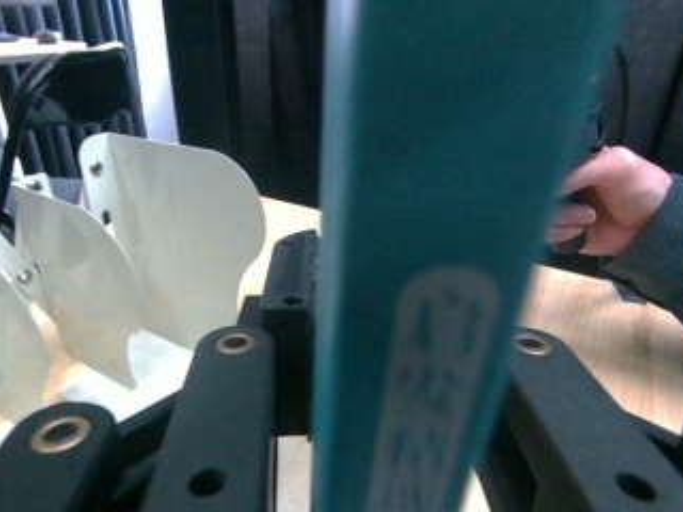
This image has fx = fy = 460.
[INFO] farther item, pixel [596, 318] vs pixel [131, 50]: Pixel [131, 50].
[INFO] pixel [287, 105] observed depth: 1.5 m.
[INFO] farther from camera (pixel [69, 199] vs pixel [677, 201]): Pixel [69, 199].
